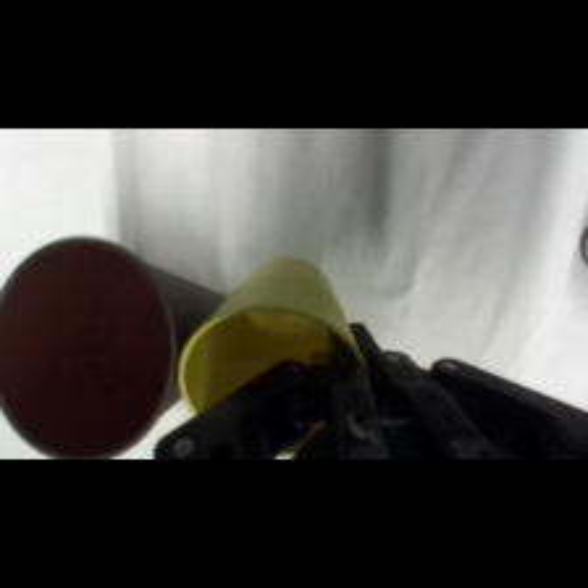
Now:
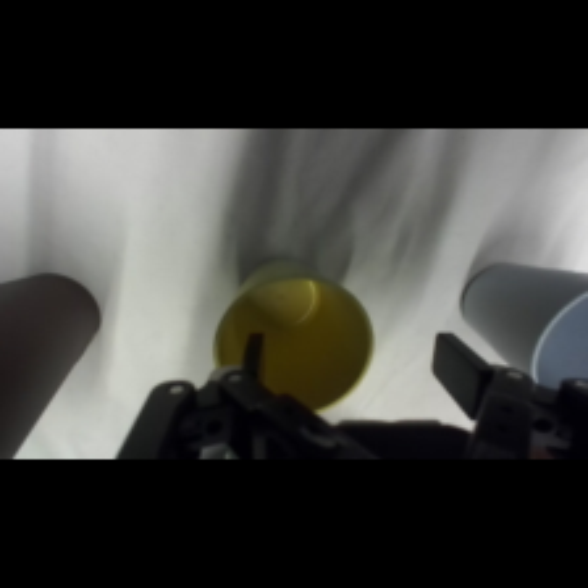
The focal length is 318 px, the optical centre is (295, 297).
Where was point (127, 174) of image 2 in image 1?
[263, 201]
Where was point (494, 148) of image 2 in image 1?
out of view
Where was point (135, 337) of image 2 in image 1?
hidden
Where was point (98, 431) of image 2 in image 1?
hidden
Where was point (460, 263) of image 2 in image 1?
[569, 215]
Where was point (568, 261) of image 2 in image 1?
out of view
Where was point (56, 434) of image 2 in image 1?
hidden
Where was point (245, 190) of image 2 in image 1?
[357, 192]
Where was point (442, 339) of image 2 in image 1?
on the gripper
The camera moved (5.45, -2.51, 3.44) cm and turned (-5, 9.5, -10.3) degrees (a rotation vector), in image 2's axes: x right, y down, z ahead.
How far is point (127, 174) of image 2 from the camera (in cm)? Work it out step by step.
Same point in image 1: (263, 201)
Lens distortion: small
With the camera's turn undone = (263, 201) rotated by (5, -9.5, 10.3) degrees = (228, 157)
Disparity in x = 228 - 127 = 101 px
Pixels from centre = 228 - 295 = -67 px
Depth = (focal length · move right - pixels from centre · move ahead) / disparity = (318 · 5.45 - (-67) · 3.44) / 101 = (1733.1 - (-230.48)) / 101 = 1963.58 / 101 = 19.4 cm
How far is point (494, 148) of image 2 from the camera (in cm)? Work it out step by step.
Same point in image 1: out of view, so can't triangulate
Depth ≈ 20.9 cm
